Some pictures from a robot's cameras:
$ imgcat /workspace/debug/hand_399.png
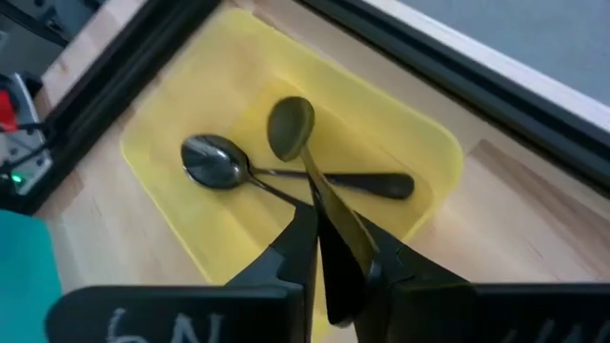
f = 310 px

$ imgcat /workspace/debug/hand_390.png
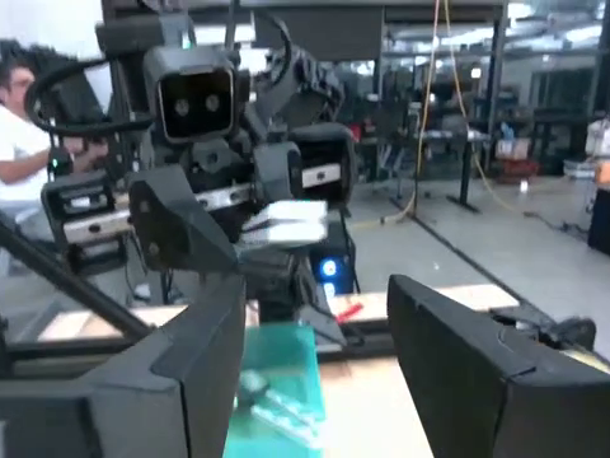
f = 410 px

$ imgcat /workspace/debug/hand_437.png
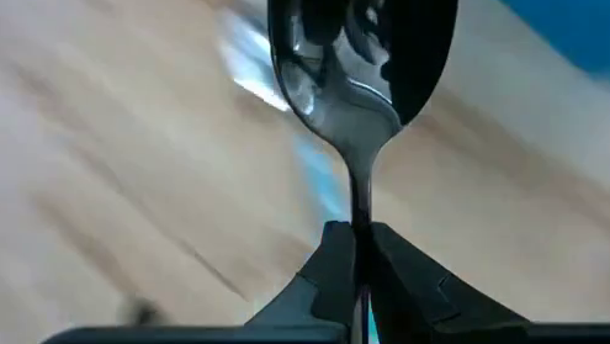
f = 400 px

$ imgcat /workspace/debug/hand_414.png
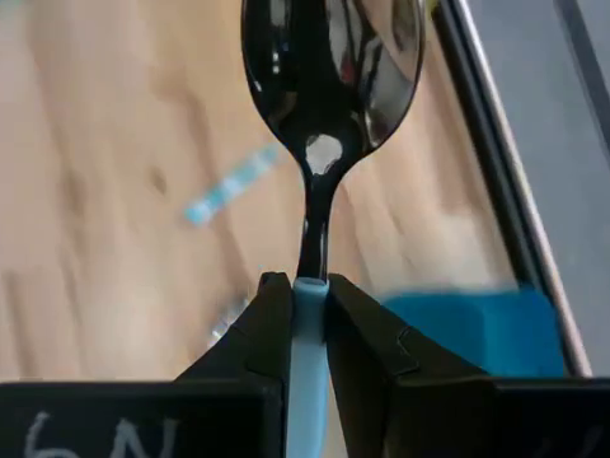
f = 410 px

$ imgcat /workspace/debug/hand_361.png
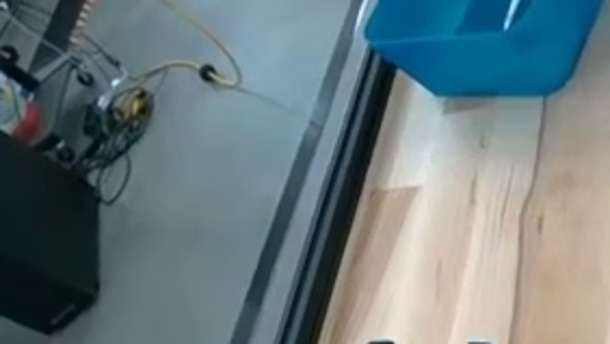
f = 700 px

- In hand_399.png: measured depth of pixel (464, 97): 18.3 cm.
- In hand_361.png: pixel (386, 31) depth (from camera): 46.9 cm.
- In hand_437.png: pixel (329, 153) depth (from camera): 20.2 cm.
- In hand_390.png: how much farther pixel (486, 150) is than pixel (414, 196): 71.0 cm.
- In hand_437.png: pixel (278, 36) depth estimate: 9.4 cm.
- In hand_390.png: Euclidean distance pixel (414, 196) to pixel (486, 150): 140.5 cm.
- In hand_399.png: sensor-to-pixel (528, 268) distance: 15.8 cm.
